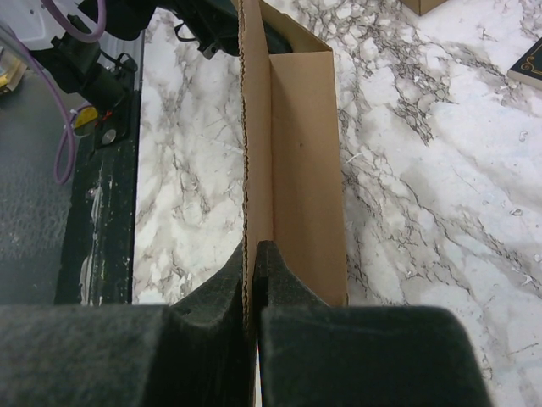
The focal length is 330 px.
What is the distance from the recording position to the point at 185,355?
0.038 meters

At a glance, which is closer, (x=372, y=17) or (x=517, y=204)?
(x=517, y=204)

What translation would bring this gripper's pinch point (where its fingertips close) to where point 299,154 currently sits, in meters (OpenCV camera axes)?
(0.025, -0.053, 0.084)

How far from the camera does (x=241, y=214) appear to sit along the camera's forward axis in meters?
0.396

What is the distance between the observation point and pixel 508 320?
258mm

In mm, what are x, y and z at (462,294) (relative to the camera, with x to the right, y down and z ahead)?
(159, 75, 276)

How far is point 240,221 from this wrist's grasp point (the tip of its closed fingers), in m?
0.245

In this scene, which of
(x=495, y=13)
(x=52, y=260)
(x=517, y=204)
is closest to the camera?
(x=517, y=204)

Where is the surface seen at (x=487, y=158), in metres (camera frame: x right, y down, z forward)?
(0.205, -0.045, 0.315)

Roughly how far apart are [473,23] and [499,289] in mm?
307

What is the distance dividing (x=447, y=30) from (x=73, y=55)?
0.503 m

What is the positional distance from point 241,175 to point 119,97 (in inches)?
12.31

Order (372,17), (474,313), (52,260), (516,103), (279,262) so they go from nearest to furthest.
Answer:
(279,262) < (474,313) < (516,103) < (372,17) < (52,260)

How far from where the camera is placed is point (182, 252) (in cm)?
40.6

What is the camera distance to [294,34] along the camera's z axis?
28.9 cm

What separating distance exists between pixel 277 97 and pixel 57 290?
42.0 centimetres

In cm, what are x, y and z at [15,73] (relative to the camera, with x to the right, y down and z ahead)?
(-61.0, -31.2, 78.2)

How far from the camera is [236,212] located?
1.312ft

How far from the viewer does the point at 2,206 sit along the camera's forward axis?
1.977 feet

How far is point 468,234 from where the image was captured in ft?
0.964

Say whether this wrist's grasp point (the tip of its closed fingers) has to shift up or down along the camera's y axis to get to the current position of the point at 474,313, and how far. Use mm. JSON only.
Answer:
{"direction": "down", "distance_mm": 70}

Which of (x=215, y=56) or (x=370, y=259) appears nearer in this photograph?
(x=370, y=259)

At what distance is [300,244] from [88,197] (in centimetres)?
42.8

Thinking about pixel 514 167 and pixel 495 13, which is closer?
pixel 514 167

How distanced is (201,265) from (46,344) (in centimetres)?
36.5

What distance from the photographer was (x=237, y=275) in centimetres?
10.1

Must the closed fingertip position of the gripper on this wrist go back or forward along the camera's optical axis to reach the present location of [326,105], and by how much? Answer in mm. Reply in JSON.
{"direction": "forward", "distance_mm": 93}
